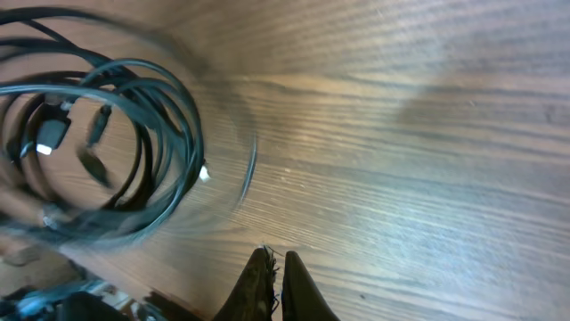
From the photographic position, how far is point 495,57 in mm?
161

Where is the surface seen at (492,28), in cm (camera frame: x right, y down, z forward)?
(11.6, -7.2, 15.8)

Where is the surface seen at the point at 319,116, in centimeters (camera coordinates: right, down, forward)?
(2.9, -3.4, 23.1)

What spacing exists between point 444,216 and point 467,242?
2.4cm

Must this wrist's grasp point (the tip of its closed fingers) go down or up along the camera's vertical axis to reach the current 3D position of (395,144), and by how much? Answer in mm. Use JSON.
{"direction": "up", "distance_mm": 46}

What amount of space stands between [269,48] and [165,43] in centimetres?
12.8

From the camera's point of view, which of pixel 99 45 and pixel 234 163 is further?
pixel 99 45

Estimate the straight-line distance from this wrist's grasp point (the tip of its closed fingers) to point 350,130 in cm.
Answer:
14.8

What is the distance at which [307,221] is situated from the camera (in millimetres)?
274

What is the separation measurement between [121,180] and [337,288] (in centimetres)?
35.0

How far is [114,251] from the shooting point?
548 mm

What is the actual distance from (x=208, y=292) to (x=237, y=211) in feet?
0.559

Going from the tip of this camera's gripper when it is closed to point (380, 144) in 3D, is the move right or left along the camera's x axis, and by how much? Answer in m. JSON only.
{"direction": "right", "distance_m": 0.072}

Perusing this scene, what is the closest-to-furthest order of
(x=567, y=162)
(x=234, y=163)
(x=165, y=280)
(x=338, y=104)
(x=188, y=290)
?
(x=567, y=162) < (x=338, y=104) < (x=234, y=163) < (x=188, y=290) < (x=165, y=280)

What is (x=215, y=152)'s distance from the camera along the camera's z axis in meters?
0.308

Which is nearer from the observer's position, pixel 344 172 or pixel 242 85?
pixel 344 172

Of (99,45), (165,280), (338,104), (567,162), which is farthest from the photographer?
(165,280)

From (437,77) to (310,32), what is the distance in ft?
0.305

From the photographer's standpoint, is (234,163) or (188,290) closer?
(234,163)

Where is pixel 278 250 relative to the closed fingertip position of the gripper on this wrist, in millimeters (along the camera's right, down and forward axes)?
(-4, 62, 213)

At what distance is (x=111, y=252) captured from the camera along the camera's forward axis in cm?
56.0

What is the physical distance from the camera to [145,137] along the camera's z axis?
359 mm

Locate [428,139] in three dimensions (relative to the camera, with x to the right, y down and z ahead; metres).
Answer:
(0.099, -0.013, 0.194)

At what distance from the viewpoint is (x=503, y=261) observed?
0.195 metres

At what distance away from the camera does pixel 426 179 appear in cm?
20.4

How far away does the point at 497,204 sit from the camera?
186 mm

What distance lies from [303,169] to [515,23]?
0.556 feet
